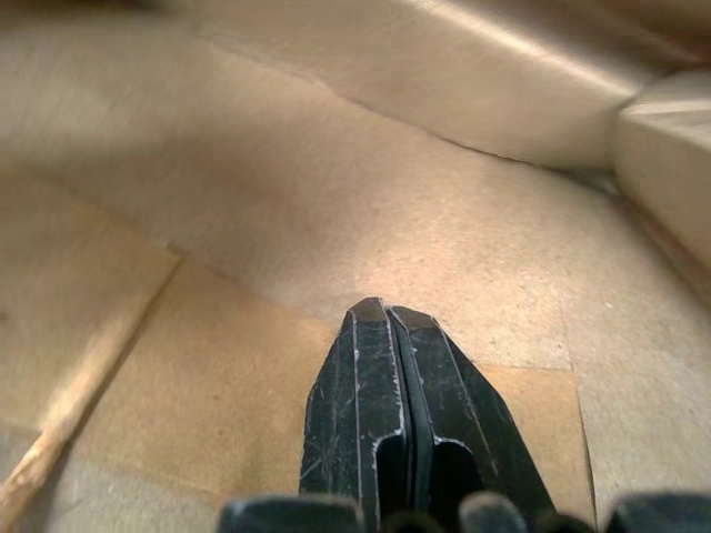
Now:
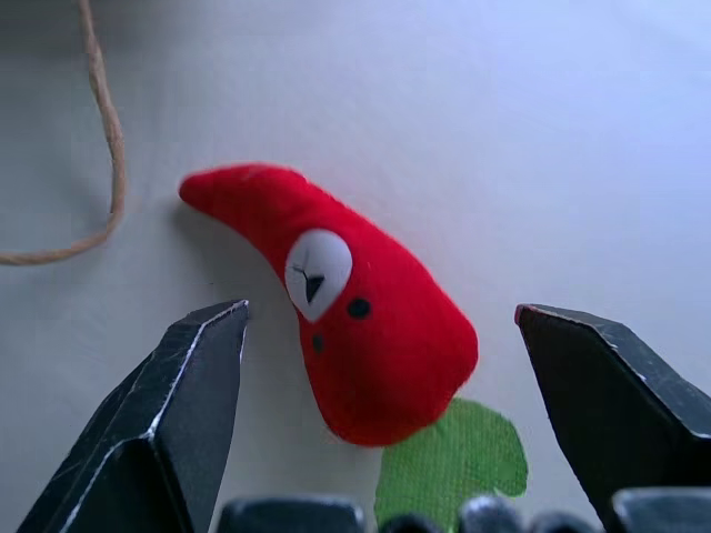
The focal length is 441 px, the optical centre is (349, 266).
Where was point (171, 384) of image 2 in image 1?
on the gripper
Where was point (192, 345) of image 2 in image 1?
on the gripper
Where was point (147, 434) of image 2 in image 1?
on the gripper
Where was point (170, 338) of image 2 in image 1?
on the gripper
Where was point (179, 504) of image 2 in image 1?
on the gripper
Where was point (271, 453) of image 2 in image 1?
out of view
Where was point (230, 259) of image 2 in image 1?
out of view
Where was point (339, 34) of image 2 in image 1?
out of view
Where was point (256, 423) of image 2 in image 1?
out of view
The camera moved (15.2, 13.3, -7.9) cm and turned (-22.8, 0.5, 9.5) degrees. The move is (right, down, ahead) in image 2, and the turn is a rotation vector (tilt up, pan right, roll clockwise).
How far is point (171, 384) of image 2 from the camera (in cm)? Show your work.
Same point in image 1: it moves with the camera, so can't triangulate
Depth: about 6.5 cm
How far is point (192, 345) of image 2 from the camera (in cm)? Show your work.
Same point in image 1: it moves with the camera, so can't triangulate
Depth: about 7.3 cm
